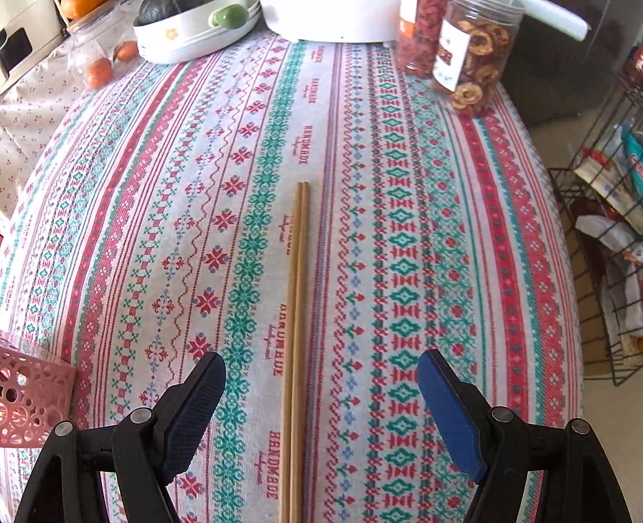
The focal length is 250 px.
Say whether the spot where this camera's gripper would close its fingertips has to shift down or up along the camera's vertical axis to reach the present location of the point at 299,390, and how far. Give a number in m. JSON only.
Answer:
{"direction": "down", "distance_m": 0.027}

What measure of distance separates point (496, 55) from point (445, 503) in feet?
0.990

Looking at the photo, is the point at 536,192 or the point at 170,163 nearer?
the point at 536,192

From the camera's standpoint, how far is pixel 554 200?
0.616ft

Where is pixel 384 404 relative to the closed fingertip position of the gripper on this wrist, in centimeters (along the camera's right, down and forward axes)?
(3.2, 3.4, 1.4)

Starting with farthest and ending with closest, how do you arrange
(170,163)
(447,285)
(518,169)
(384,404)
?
(170,163) → (518,169) → (447,285) → (384,404)

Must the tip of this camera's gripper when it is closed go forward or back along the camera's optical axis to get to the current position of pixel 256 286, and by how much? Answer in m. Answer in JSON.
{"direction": "forward", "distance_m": 0.043}

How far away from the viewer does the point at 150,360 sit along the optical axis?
15.7 cm

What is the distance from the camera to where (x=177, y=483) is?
127 millimetres

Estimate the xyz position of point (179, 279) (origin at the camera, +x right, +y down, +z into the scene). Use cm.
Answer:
(-9.3, 0.5, 17.7)

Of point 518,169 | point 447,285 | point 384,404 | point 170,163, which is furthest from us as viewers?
point 170,163

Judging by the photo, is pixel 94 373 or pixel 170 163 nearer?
pixel 94 373

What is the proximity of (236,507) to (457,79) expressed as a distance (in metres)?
0.337

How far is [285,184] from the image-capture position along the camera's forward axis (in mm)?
199

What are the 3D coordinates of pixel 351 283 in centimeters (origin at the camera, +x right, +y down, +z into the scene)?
(1.7, 0.8, 17.0)

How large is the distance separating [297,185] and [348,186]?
0.035 m

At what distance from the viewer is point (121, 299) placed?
174 millimetres

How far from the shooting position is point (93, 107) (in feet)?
0.885

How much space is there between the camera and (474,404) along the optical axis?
7.5cm

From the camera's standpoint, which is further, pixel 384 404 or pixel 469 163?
pixel 469 163

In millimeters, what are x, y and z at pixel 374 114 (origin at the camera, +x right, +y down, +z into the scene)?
(44, -130, 221)

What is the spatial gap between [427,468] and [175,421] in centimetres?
13.1

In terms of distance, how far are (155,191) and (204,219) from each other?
0.200 ft

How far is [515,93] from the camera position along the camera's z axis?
436 millimetres

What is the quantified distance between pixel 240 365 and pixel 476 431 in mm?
127

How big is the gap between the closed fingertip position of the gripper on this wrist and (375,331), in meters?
0.041

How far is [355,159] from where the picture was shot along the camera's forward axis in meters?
0.204
